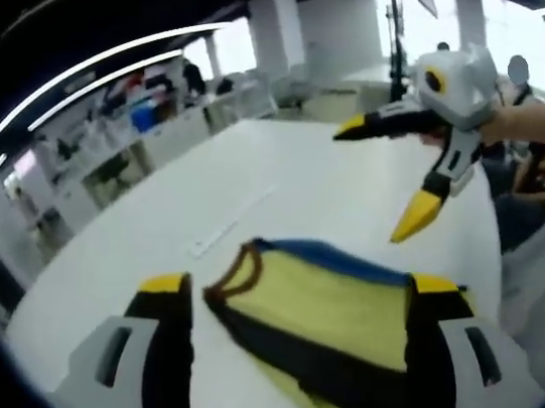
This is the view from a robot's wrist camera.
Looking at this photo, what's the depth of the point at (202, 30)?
It's roughly 4.186 metres from the lens.
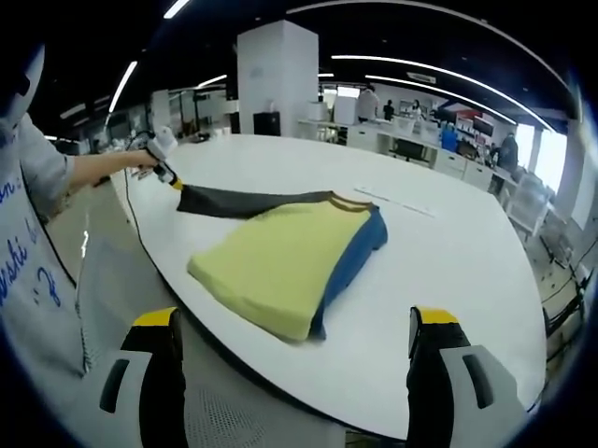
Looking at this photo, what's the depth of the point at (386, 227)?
It's roughly 0.439 metres from the lens.
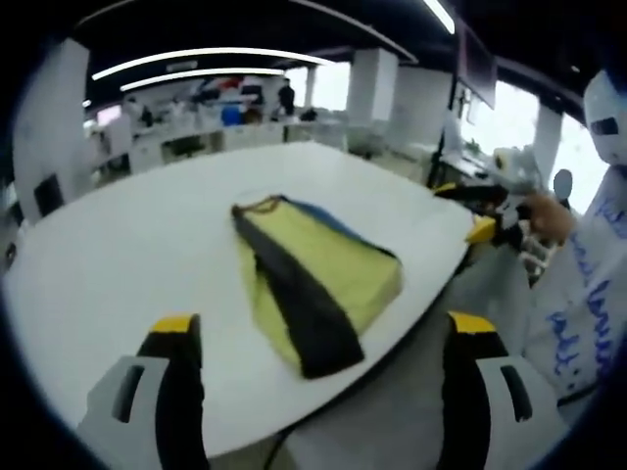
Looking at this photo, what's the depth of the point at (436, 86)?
It's roughly 3.390 metres from the lens.
